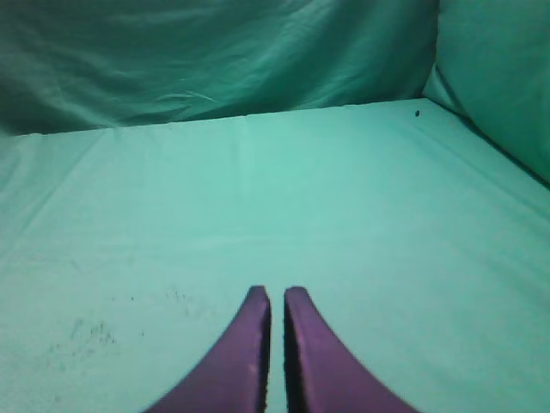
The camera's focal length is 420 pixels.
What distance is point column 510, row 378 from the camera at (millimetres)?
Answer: ~268 millimetres
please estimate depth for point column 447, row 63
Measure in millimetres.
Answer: ~634 millimetres
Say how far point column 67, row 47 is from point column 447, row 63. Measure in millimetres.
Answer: ~602 millimetres
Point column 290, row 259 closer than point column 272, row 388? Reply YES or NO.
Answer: NO
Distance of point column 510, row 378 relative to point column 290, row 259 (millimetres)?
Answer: ~187 millimetres
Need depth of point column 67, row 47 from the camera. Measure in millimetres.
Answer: ~697 millimetres
